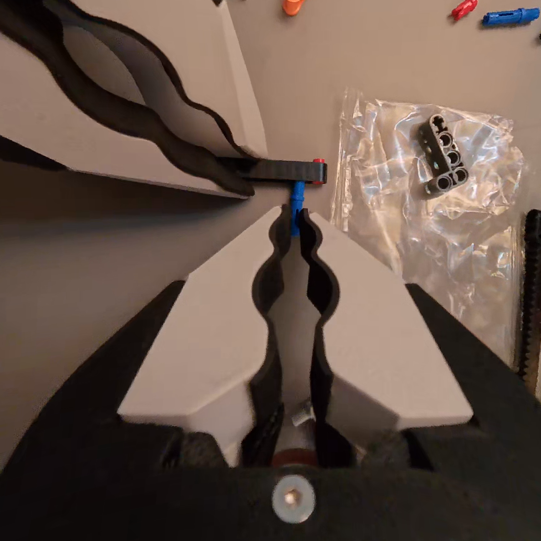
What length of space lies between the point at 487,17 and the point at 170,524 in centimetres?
20.2

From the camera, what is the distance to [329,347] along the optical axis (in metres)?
0.077

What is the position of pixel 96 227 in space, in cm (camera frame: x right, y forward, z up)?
(-6.9, 15.3, 1.9)

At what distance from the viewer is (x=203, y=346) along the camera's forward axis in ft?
0.258

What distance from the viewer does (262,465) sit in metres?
0.160

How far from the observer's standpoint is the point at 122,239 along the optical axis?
0.504ft

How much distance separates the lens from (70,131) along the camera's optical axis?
0.100 metres

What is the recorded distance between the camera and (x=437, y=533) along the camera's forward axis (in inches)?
1.86

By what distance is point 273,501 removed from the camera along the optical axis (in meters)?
0.052

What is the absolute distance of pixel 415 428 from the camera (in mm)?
63

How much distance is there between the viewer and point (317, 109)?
151 mm

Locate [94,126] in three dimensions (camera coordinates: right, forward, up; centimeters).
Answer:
(-4.7, 10.0, 4.0)

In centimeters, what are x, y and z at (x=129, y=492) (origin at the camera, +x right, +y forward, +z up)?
(-1.9, 5.4, -3.0)
